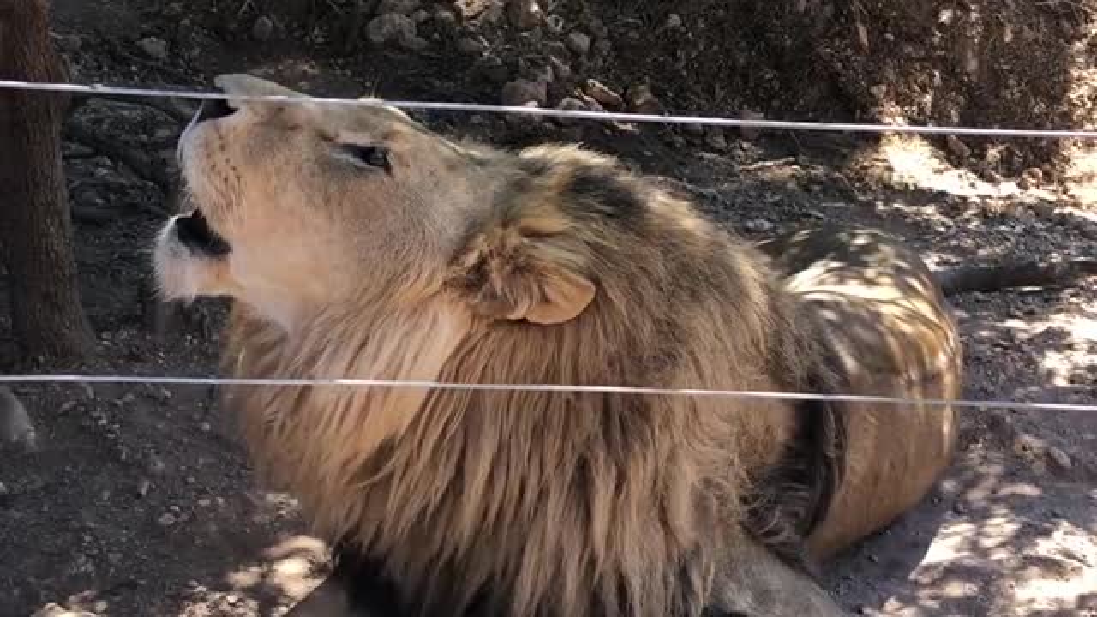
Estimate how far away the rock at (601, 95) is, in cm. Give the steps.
Edges: (584, 81), (623, 106)
Real span ≈ 17.1 cm
Span in the image = √((623 - 584)² + (106 - 81)²) = 46 px
Focal length ≈ 1450 px
Distance = focal length × real span / span in the image = 1450 × 17.1 / 46 = 539.0 cm
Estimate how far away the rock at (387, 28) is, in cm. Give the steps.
Edges: (364, 27), (416, 29)
Real span ≈ 19.2 cm
Span in the image = √((416 - 364)² + (29 - 27)²) = 52 px
Distance = focal length × real span / span in the image = 1450 × 19.2 / 52 = 535.4 cm
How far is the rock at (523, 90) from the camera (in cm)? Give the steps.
Edges: (500, 91), (547, 92)
Real span ≈ 16.6 cm
Span in the image = √((547 - 500)² + (92 - 91)²) = 47 px
Distance = focal length × real span / span in the image = 1450 × 16.6 / 47 = 512.1 cm
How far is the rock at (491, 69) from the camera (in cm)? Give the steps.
Edges: (473, 70), (510, 70)
Real span ≈ 13.3 cm
Span in the image = 510 - 473 = 37 px
Distance = focal length × real span / span in the image = 1450 × 13.3 / 37 = 521.2 cm
